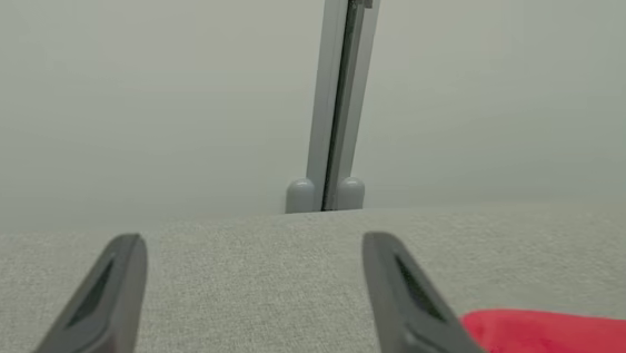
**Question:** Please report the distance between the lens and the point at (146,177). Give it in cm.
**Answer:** 70.3

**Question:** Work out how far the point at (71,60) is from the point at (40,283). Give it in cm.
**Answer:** 37.7

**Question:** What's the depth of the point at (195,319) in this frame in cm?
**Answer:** 29.1

